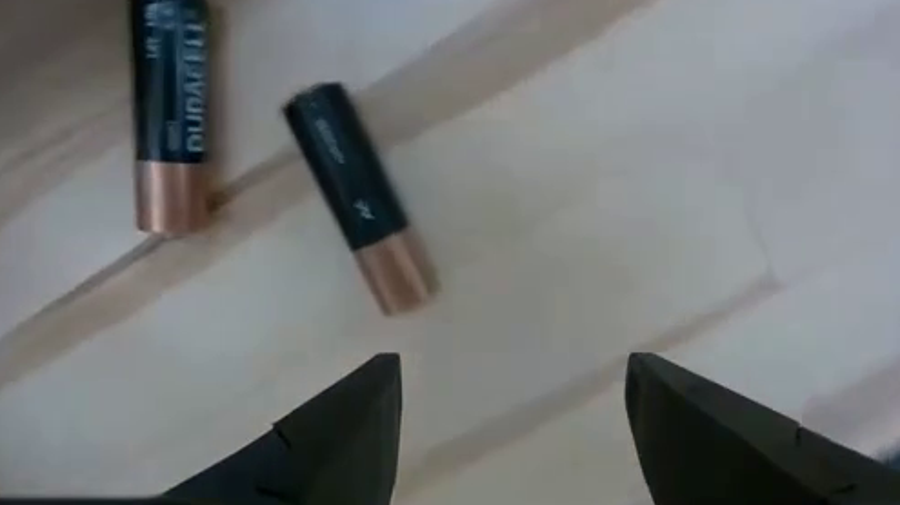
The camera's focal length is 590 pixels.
Prompt: The gripper tips — how far from the small battery located at (168, 2)? In cm, please.
Response: 10.4 centimetres.

